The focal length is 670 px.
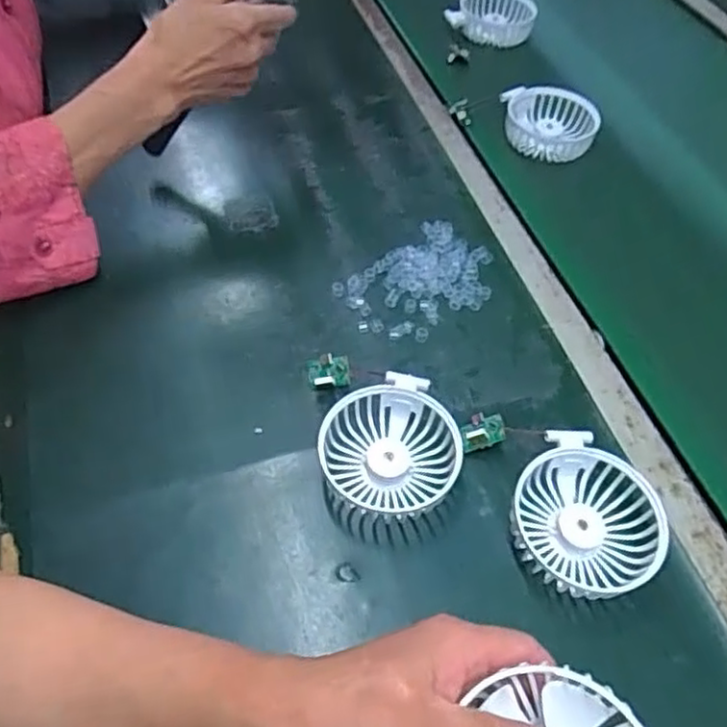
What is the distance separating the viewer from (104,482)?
0.434 metres

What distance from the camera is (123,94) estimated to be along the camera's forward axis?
50.2 centimetres

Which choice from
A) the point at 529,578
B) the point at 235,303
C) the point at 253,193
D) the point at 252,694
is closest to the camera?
the point at 252,694

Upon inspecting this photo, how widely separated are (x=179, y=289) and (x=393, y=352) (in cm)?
18.6

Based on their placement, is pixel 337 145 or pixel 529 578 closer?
pixel 529 578

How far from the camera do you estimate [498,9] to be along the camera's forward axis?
0.797m

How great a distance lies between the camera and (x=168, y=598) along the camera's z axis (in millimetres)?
397

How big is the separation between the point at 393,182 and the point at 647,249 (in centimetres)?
32.6

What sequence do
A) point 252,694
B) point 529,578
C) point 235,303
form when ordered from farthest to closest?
point 235,303 > point 529,578 > point 252,694

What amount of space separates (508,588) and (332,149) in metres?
0.429

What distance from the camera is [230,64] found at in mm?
522

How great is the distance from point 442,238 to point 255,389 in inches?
8.28

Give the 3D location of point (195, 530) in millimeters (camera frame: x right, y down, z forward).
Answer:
(-104, 104, 420)

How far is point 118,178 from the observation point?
614mm

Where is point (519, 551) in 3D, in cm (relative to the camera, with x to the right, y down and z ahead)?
(9.7, 11.6, 41.8)

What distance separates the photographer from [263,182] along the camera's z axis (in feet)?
2.021

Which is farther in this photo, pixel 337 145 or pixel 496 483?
pixel 337 145

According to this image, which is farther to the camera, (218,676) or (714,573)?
(714,573)

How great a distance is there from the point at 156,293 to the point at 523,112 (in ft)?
1.337

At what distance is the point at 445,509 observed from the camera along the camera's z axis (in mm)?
435

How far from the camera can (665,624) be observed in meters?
0.390

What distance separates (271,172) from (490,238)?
0.210 metres

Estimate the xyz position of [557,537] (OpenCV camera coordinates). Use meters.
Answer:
(0.119, 0.107, 0.415)
